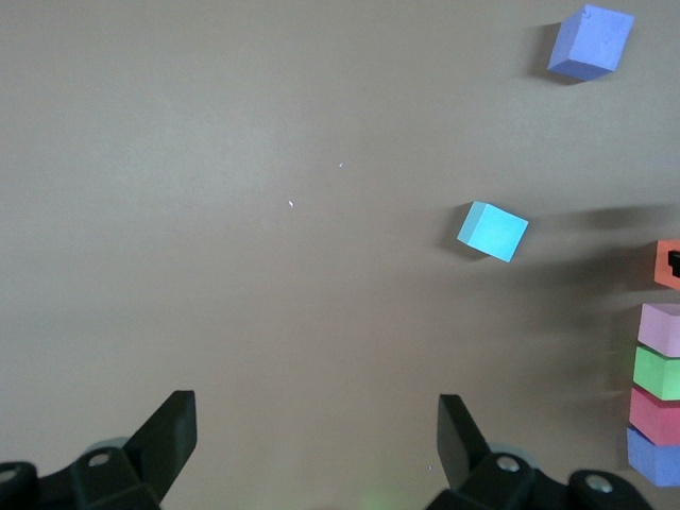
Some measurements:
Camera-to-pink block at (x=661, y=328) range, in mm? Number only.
576
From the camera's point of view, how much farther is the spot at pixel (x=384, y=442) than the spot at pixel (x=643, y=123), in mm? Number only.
104
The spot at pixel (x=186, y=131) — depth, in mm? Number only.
577
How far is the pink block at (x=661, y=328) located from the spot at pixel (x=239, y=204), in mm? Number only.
625
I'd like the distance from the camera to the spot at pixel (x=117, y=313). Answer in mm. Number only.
633
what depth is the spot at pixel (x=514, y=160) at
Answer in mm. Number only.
574
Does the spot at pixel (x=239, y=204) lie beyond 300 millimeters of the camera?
Yes.
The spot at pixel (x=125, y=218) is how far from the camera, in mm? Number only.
603
